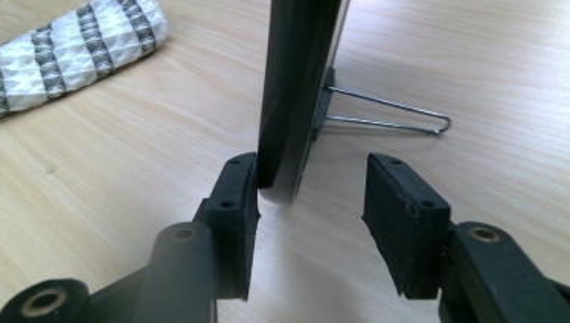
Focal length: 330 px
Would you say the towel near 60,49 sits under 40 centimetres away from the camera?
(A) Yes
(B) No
(A)
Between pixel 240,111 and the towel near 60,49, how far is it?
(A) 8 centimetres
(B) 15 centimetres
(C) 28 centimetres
(B)
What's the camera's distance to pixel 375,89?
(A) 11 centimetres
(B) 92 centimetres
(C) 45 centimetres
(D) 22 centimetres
(D)
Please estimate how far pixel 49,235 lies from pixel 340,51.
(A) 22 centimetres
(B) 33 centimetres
(A)
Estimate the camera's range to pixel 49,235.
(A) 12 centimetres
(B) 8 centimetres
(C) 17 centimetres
(C)
